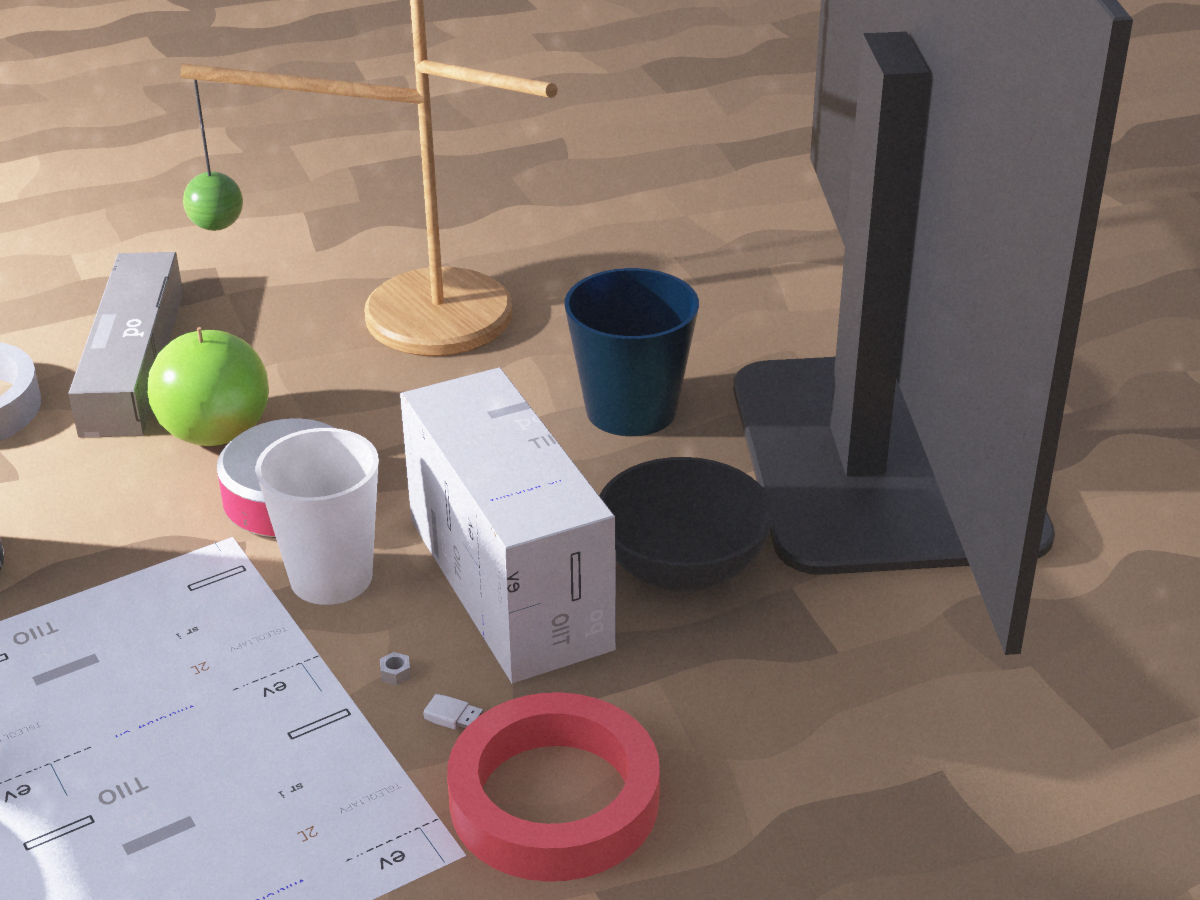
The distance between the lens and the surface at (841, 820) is 90.7 centimetres.
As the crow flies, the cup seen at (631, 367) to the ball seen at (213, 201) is 30.9 centimetres.
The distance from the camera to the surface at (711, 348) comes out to 126.1 centimetres.
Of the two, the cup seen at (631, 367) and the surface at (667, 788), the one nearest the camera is the surface at (667, 788).
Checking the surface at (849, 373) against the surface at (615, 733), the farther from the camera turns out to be the surface at (849, 373).
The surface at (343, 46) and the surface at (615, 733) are 95.5 centimetres apart.
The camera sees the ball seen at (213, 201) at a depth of 120.3 centimetres.
